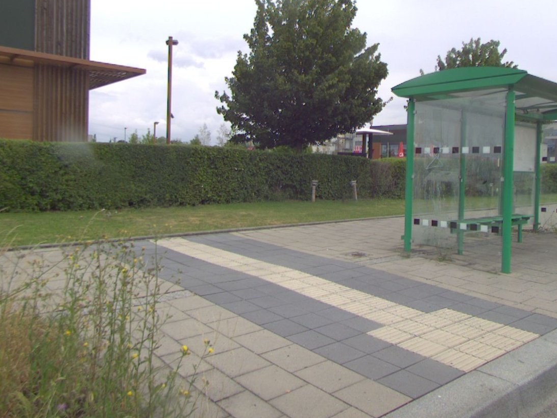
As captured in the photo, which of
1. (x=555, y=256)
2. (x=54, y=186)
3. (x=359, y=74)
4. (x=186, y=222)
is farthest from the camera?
(x=359, y=74)

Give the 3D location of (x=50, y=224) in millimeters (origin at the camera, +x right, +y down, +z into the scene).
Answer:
(-3772, 246, 8483)

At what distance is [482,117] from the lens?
873 centimetres

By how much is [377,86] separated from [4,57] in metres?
11.2

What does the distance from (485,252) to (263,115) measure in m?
8.40

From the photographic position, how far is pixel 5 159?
968cm

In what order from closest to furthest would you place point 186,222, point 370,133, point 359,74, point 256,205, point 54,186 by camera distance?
point 186,222, point 54,186, point 256,205, point 359,74, point 370,133

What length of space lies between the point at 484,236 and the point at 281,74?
6885mm

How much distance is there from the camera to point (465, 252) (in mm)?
7445

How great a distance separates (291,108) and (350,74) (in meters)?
1.96

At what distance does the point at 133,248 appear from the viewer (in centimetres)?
691

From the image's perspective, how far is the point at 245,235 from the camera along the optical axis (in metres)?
8.25

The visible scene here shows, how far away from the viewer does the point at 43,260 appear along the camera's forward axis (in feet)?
19.8

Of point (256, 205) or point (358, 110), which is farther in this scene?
point (358, 110)

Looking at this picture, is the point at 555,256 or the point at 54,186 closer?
the point at 555,256

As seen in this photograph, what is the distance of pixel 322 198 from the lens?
14900 mm

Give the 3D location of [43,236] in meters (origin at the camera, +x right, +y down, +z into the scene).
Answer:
(-3.39, 0.38, 7.40)

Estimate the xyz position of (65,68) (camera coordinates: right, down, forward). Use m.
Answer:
(-6.75, -4.30, 15.97)

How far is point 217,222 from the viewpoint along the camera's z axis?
9317 millimetres

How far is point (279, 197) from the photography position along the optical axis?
46.6ft

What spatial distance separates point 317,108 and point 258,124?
110 inches

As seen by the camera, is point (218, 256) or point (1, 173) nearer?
point (218, 256)

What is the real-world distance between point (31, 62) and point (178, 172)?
705cm
